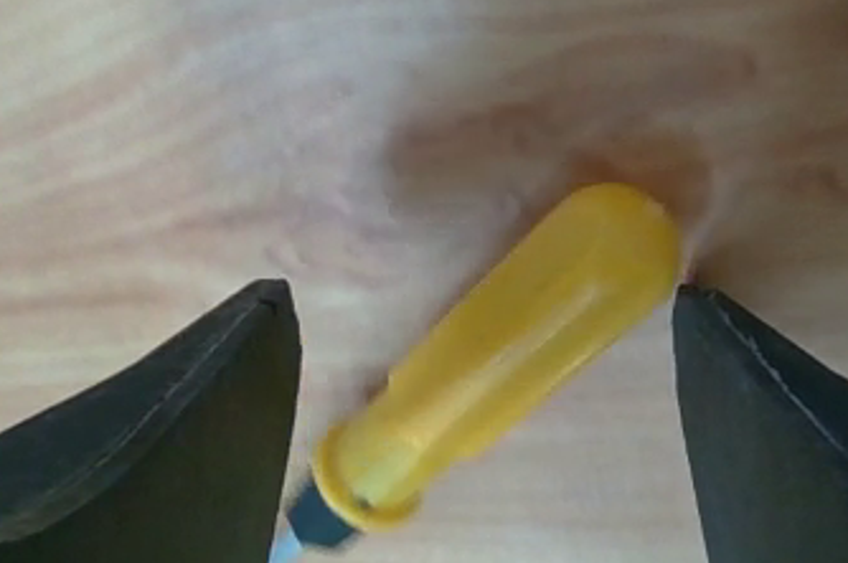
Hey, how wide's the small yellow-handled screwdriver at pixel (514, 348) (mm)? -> Probably around 18 millimetres.
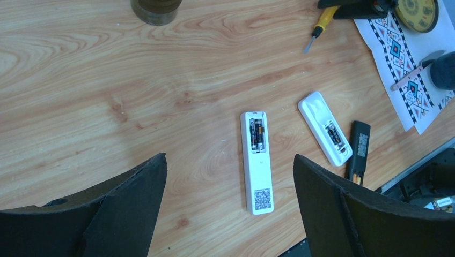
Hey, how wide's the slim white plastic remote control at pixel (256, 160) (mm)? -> Probably around 39 millimetres.
